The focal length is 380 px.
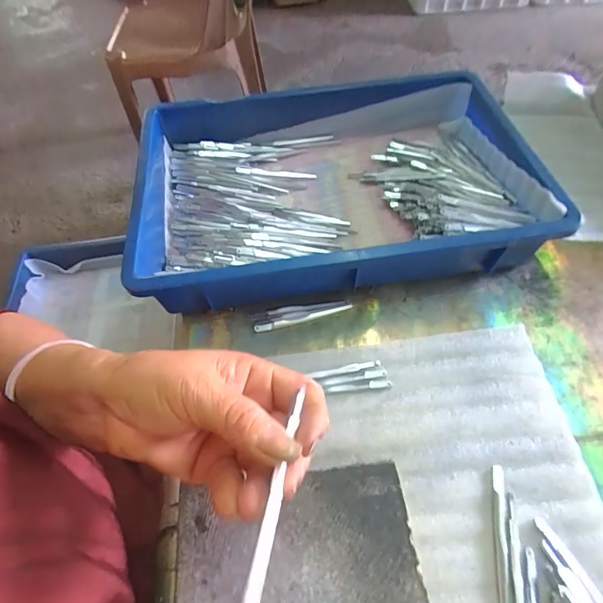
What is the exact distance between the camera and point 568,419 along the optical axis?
32.8cm

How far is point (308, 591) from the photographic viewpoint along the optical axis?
0.745ft

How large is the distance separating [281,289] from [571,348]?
0.290 m

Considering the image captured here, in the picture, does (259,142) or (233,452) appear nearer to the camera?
(233,452)

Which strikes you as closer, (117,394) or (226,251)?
(117,394)

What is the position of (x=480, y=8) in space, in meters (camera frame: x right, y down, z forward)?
(0.894, -1.463, 1.884)

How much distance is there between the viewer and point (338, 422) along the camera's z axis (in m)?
0.333

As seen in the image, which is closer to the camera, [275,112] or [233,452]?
[233,452]

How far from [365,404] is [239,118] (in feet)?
1.303

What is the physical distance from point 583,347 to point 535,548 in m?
0.193

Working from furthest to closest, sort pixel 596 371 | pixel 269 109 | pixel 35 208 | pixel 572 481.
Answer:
pixel 35 208 → pixel 269 109 → pixel 596 371 → pixel 572 481

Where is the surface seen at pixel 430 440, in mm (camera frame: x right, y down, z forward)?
(110, 118, 321)

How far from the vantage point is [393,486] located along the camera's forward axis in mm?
254

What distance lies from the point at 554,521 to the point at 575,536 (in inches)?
0.58

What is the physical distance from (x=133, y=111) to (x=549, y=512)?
4.112 ft

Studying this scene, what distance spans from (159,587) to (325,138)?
0.532m

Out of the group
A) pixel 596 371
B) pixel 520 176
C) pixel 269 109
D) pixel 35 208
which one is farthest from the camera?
pixel 35 208

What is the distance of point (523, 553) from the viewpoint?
0.274 m

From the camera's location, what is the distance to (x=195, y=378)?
0.189 m

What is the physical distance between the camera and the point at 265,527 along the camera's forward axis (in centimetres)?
15.3

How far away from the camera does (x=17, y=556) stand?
180mm

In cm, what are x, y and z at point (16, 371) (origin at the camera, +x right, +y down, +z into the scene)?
(-18.8, 4.6, 24.9)

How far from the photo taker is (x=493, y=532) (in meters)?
0.284
